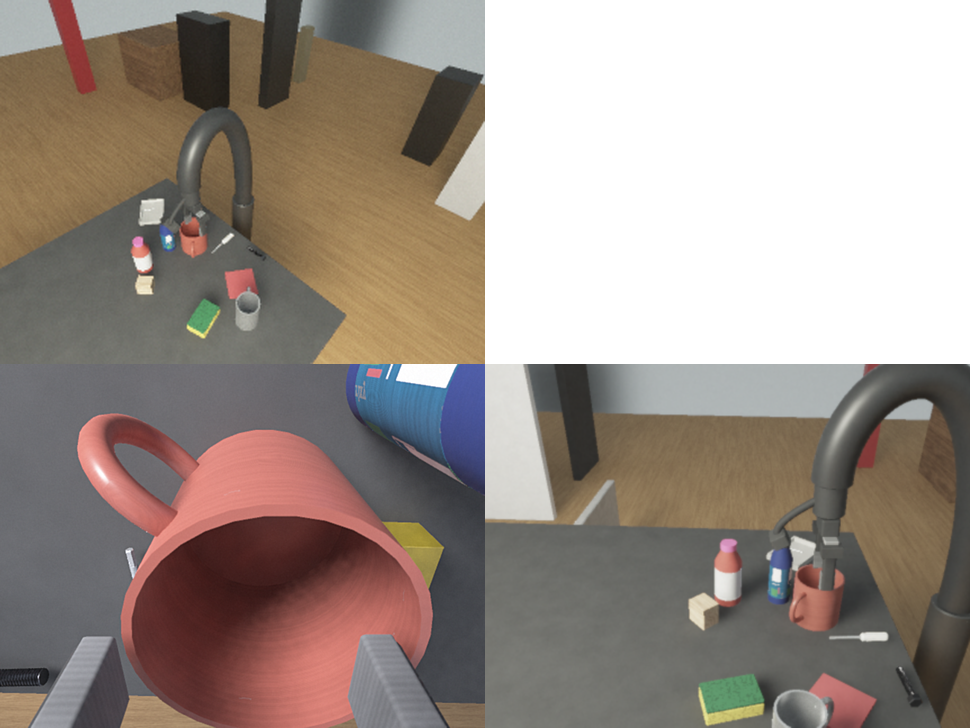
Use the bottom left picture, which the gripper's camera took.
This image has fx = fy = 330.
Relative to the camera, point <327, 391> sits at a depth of 14.9 cm.
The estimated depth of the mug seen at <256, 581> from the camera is 19.5 cm.
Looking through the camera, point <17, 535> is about 18.7 cm away.
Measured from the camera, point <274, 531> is 17.9 cm away.
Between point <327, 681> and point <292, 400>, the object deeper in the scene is point <292, 400>.
